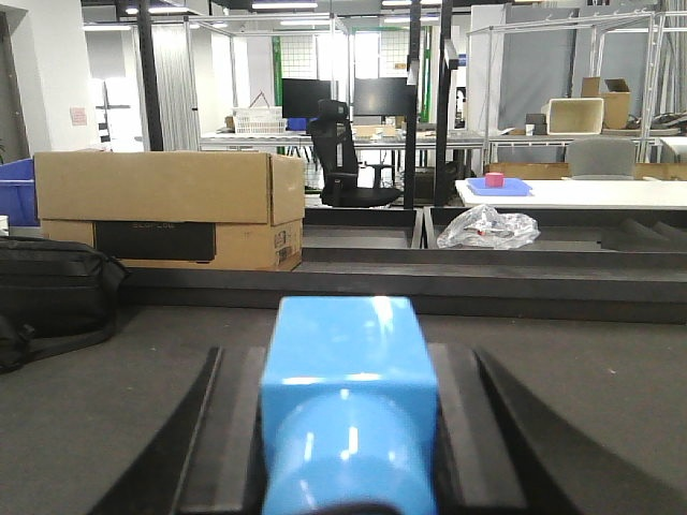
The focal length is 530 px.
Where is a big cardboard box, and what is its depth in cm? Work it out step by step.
Position in the image: (161, 209)
Edges: (38, 210), (303, 210)
Size in pixels = 303 - 38 = 265 px
True size: about 50.8 cm
Distance from the camera = focal length * true size / size in pixels = 530 * 50.8 / 265 = 101.6 cm
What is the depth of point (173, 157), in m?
0.962
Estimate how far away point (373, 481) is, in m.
0.072
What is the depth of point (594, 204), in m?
1.872
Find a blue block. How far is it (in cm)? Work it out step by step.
Position in the image: (349, 388)
Edges: (261, 406), (436, 406)
Size in pixels = 436 - 261 = 175 px
True size: about 2.8 cm
Distance from the camera = focal length * true size / size in pixels = 530 * 2.8 / 175 = 8.5 cm
